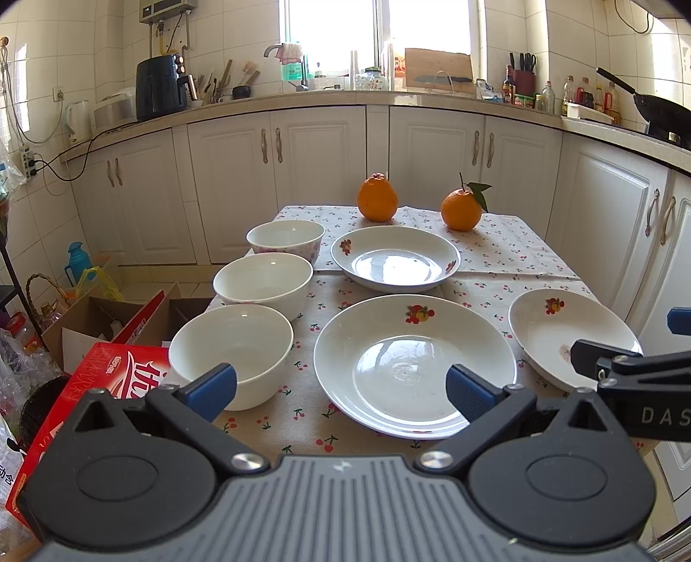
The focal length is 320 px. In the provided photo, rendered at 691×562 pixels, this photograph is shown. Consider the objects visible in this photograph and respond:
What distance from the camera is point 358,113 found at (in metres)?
1.092

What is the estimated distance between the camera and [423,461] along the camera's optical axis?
2.37 inches

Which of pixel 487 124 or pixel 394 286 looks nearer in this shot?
pixel 394 286

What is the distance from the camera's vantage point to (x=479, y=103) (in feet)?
3.229

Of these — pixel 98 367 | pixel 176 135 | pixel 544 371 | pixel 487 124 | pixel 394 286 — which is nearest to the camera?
pixel 544 371

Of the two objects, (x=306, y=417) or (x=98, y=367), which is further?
(x=98, y=367)

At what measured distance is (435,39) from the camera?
131.9 centimetres

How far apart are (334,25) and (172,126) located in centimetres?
104.4

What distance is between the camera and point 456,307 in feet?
1.095

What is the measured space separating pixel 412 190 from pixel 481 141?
14.17 inches

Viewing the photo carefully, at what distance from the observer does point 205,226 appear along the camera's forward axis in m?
1.387

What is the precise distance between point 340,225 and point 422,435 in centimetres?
47.6

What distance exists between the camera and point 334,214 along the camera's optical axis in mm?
672

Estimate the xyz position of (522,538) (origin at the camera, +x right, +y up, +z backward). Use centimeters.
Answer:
(3.0, -4.1, -3.5)

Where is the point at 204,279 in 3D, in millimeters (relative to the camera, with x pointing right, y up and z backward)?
(-704, 54, -1541)

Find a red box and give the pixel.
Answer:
(86, 369)

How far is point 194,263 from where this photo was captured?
1500 mm

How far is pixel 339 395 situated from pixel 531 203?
4.420 feet
